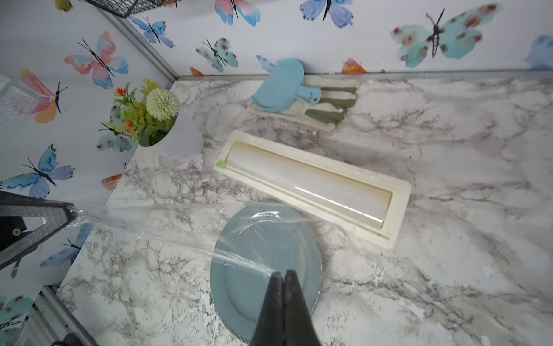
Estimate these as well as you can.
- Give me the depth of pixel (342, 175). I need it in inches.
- about 12.4 in
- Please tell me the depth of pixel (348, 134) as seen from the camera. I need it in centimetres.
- about 42.0 cm
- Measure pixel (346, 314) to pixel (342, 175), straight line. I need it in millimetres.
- about 201 mm
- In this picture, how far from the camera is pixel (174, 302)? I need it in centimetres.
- about 42.2 cm
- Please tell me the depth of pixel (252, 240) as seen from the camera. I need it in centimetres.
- about 39.8 cm
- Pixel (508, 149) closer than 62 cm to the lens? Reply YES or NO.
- YES
